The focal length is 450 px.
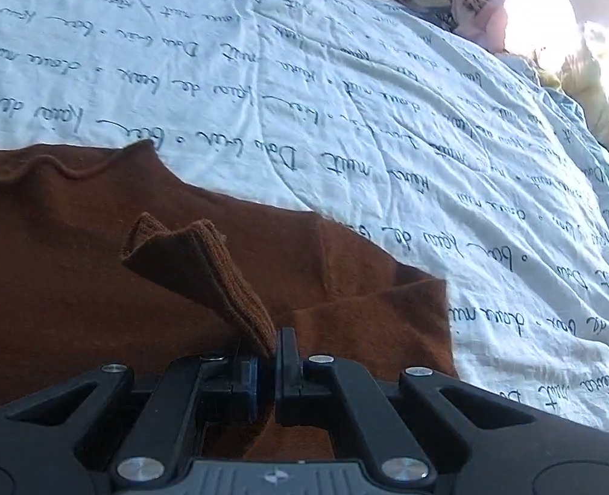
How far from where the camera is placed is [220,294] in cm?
11.1

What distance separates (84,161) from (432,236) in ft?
0.84

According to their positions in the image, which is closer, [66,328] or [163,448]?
[163,448]

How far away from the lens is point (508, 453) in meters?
0.06

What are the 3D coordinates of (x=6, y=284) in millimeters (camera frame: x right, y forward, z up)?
(-148, 189, -20)

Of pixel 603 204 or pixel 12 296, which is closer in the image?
pixel 12 296

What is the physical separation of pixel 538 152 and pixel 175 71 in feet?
1.42

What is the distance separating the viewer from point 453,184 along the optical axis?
1.330 feet

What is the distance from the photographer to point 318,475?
0.06 m

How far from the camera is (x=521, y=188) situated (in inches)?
17.72

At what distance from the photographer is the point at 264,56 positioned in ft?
1.37

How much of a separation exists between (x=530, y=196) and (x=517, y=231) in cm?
6.9

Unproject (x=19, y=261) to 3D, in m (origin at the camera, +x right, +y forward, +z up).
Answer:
(-0.146, 0.199, -0.009)

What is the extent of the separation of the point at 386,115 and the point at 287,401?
0.39 meters

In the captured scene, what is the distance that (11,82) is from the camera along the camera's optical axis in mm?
273

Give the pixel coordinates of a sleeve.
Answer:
(202, 264)

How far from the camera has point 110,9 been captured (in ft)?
1.23

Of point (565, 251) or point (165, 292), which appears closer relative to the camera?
point (165, 292)

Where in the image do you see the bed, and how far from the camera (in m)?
(160, 41), 0.371 m
